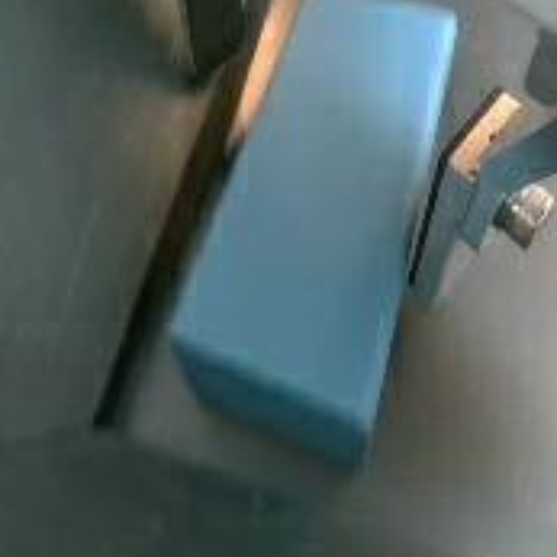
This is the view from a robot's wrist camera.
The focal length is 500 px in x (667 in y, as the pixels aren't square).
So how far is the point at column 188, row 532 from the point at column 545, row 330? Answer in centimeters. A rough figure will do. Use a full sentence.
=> Between the point at column 188, row 532 and the point at column 545, row 330, the distance is 11 centimeters.
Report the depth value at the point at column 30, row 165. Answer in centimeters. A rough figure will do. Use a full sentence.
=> The point at column 30, row 165 lies at roughly 13 centimeters from the camera.
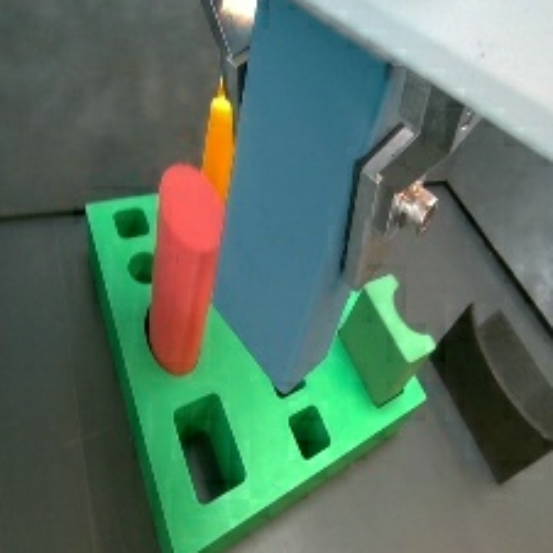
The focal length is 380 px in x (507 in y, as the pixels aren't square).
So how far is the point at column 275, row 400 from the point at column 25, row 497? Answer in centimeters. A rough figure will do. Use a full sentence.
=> Between the point at column 275, row 400 and the point at column 25, row 497, the distance is 18 centimeters.
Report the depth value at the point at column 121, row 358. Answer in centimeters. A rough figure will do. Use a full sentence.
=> The point at column 121, row 358 lies at roughly 28 centimeters from the camera.
